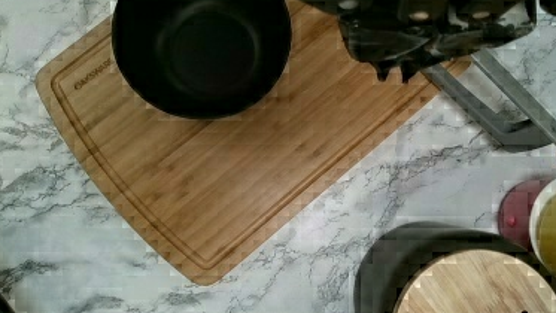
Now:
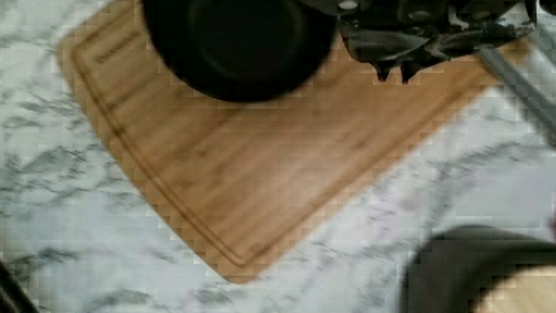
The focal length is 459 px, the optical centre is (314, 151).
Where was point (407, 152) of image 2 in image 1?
[360, 158]
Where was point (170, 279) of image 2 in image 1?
[143, 285]
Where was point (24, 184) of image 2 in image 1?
[6, 202]
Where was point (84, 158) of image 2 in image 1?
[62, 177]
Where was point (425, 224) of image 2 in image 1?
[378, 223]
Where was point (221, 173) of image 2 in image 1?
[187, 184]
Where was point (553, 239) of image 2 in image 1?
[498, 233]
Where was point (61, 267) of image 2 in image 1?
[41, 278]
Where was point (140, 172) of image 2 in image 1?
[113, 186]
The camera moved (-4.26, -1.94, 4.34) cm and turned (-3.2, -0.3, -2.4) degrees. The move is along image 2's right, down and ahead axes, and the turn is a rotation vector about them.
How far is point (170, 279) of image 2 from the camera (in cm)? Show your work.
In image 1: (143, 285)
Lens distortion: small
Corrected for the turn = (143, 285) rotated by (3.2, 0.3, 2.4) degrees = (143, 250)
Shift in y = 250 - 279 = -29 px
Pixels from centre = 250 - 151 = 99 px
Depth = (focal length × move down - pixels from centre × move ahead) / shift = (459 × (-1.94) - 99 × 4.34) / (-29) = (-890.46 - 429.66) / (-29) = -1320.12 / (-29) = 45.5 cm
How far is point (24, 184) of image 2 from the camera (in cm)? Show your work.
In image 1: (6, 202)
Lens distortion: small
Corrected for the turn = (6, 202) rotated by (3.2, 0.3, 2.4) degrees = (9, 163)
Shift in y = 163 - 184 = -21 px
Pixels from centre = 163 - 151 = 12 px
Depth = (focal length × move down - pixels from centre × move ahead) / shift = (459 × (-1.94) - 12 × 4.34) / (-21) = (-890.46 - 52.08) / (-21) = -942.54 / (-21) = 44.9 cm
